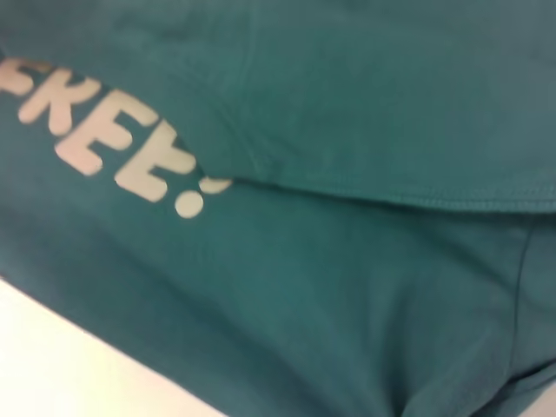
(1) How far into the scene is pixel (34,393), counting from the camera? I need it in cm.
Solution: 24.8cm
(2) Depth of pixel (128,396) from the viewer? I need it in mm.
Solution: 238mm
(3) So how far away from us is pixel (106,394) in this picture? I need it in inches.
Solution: 9.5in
